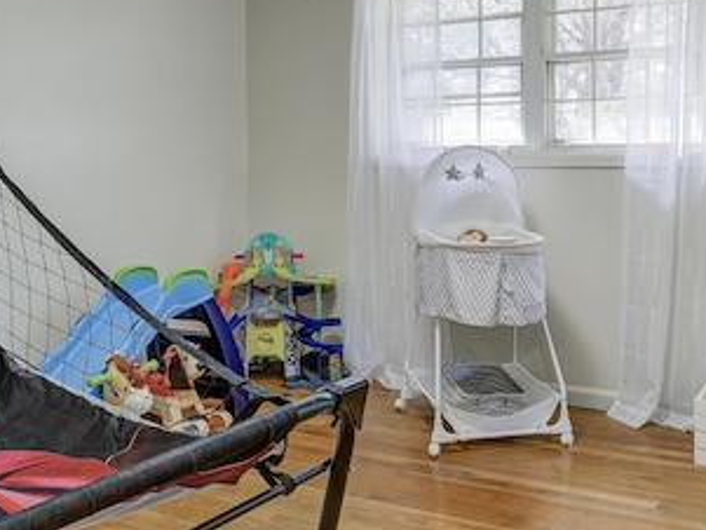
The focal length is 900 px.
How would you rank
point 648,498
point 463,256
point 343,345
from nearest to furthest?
point 648,498, point 463,256, point 343,345

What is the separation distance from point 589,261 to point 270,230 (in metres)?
1.84

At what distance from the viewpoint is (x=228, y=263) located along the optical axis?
15.9 feet

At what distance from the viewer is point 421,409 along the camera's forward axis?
13.9ft

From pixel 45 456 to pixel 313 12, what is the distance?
3.31 meters

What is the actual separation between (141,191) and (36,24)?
0.94 meters

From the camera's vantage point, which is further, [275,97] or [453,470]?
[275,97]

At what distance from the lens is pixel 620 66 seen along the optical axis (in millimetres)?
4000

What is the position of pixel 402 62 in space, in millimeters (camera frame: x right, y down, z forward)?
(246, -1013, 4398)

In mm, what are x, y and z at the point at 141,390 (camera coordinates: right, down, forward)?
(-728, 430, 3159)

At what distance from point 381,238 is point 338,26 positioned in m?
1.18

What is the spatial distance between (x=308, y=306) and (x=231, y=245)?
1.85 feet

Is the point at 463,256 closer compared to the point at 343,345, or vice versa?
the point at 463,256

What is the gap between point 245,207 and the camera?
16.8 ft

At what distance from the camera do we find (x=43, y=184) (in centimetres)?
390

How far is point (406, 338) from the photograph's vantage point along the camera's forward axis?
4.40 metres

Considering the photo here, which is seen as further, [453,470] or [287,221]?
[287,221]

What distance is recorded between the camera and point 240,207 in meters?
5.10

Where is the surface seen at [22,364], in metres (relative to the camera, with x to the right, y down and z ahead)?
(-0.86, 0.26, 2.38)

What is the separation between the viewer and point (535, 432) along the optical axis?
3.75 m

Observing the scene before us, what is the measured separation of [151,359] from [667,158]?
2.35 m

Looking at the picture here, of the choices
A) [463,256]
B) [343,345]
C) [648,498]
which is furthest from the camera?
[343,345]

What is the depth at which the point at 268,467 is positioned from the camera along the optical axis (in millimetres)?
1891
